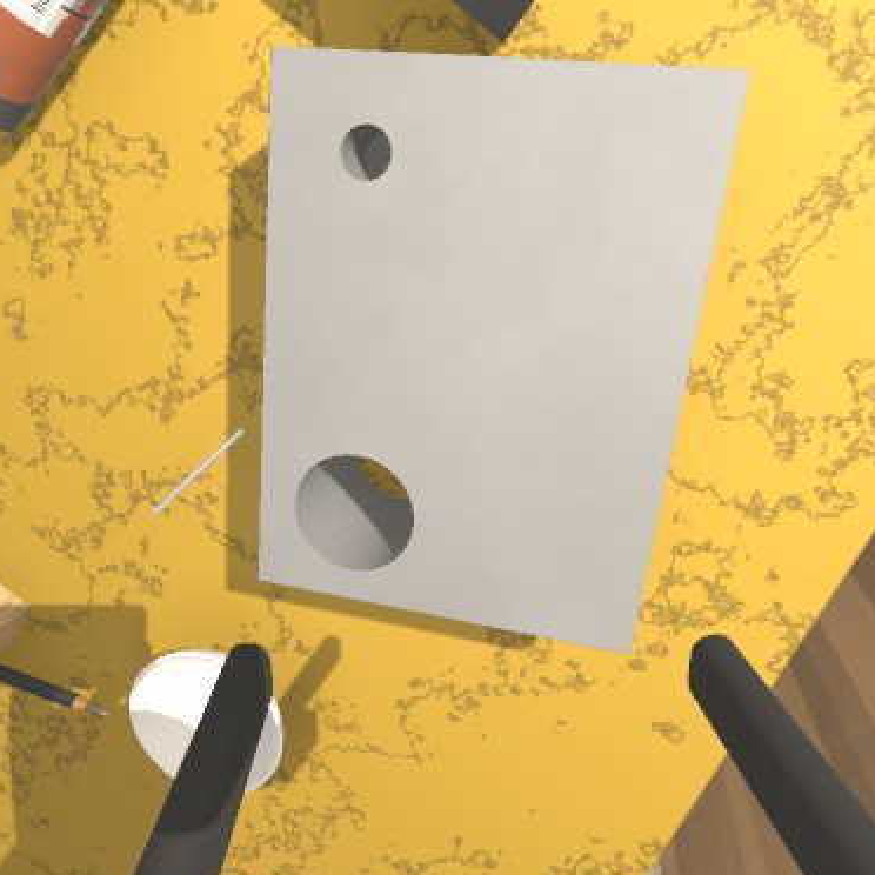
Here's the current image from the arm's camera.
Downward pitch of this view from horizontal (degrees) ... 70
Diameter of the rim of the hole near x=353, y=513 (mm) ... 46
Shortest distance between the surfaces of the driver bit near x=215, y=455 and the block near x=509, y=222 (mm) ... 42
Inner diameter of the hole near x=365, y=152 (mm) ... 17
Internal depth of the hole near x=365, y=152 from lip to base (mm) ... 27
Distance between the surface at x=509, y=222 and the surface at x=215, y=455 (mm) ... 199
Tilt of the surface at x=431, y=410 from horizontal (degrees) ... 0
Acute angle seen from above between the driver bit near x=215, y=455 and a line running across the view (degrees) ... 42
